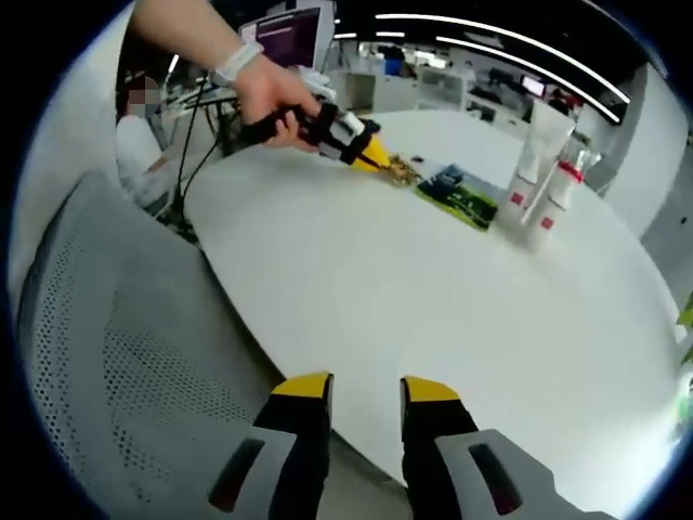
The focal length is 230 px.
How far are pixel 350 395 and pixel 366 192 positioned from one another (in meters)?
0.244

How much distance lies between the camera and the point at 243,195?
283 millimetres

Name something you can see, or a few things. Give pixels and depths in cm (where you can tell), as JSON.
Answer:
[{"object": "flat green packet", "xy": [460, 193], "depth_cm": 30.6}, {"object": "white tabletop", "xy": [432, 303], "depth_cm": 19.5}, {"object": "grey mesh chair", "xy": [118, 359]}, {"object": "small brown sachet", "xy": [403, 168], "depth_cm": 31.8}]

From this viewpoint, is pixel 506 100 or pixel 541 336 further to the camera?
pixel 506 100

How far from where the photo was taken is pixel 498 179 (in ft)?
1.230

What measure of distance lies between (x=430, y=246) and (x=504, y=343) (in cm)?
12.7

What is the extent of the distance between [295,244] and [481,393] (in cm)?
22.3

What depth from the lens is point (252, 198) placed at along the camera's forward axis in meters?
0.278

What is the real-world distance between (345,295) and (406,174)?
0.218 meters

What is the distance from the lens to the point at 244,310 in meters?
0.180

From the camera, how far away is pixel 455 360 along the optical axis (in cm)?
16.4

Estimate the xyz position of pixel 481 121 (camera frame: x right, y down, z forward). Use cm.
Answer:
(54.7, -67.9, 77.6)

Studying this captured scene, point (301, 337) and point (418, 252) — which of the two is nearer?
point (301, 337)

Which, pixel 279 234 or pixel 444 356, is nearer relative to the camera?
pixel 444 356

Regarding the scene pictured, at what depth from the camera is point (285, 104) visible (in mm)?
215

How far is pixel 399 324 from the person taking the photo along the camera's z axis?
182 mm

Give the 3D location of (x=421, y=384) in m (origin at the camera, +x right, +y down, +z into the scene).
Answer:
(0.029, 0.054, 0.097)

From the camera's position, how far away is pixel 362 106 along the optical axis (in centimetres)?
291.6
